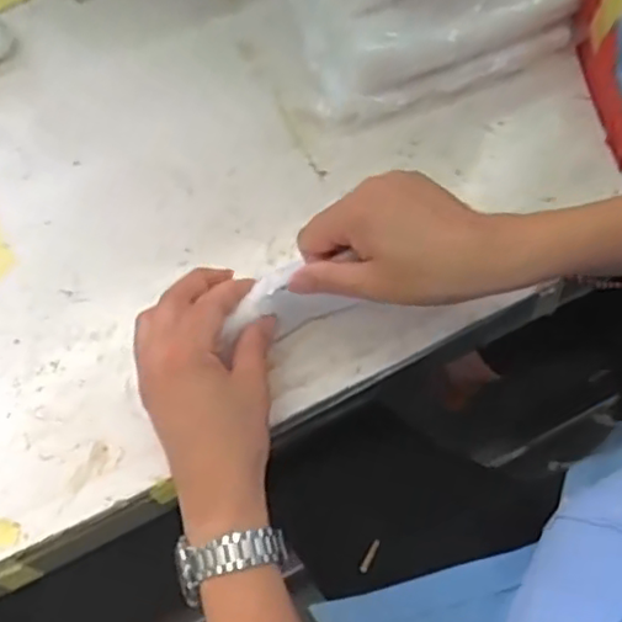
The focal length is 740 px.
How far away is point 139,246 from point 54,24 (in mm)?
265

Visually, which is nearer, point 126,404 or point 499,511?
point 126,404

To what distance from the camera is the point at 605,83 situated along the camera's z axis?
0.596m

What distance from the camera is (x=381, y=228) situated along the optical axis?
45.8 cm

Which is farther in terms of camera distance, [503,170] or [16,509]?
[503,170]

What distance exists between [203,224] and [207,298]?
0.119 m

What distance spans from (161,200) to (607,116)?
370 mm

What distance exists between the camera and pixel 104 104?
68.0cm

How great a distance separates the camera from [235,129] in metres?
0.651

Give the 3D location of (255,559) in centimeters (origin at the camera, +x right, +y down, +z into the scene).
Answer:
(-3.3, 14.9, 43.5)

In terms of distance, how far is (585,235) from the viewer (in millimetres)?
445

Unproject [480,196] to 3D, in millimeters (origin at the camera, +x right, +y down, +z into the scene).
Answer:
(138, -91, 598)

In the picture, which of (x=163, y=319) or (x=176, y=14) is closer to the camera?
(x=163, y=319)

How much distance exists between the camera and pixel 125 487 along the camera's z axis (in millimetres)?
507

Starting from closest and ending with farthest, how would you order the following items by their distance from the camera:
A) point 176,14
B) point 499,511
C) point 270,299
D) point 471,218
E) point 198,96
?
point 471,218 < point 270,299 < point 499,511 < point 198,96 < point 176,14

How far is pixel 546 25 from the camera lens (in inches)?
24.52

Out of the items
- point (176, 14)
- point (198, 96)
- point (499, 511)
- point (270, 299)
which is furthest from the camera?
point (176, 14)

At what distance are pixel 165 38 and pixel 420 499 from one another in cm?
48.2

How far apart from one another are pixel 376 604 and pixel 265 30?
50.3 centimetres

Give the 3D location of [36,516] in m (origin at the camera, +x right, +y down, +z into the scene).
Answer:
(-0.184, 0.140, 0.503)

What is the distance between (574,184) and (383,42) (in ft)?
0.610

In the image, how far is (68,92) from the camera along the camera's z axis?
688 mm

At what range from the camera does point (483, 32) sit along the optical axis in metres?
0.613
